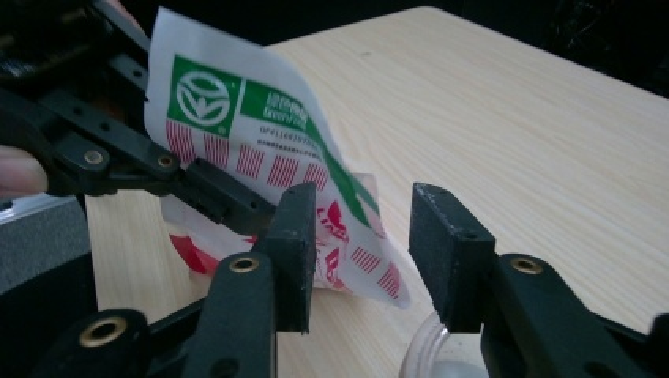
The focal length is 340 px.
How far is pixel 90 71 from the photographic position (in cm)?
13.3

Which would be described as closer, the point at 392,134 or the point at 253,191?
the point at 253,191

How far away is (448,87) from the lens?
42.5cm

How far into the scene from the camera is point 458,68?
45.9 centimetres

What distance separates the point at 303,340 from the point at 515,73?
425mm

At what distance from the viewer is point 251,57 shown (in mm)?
114

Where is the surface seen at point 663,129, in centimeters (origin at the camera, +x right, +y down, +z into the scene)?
(34.3, -6.1, 35.5)

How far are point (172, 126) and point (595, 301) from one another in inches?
10.76

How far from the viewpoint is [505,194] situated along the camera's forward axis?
297 millimetres

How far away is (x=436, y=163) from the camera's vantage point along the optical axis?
32.8 centimetres

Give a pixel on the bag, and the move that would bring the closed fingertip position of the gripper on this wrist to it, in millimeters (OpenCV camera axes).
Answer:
(261, 133), offset (-36, -28, 17)

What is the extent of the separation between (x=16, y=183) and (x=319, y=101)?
0.322 m

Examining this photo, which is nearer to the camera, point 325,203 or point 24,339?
point 325,203

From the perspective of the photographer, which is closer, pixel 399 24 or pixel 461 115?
pixel 461 115

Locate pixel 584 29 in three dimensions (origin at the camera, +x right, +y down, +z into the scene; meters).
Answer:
(1.170, -0.746, 1.588)

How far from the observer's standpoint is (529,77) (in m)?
0.439

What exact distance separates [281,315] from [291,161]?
7.3 cm

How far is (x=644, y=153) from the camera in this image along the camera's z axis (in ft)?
1.083
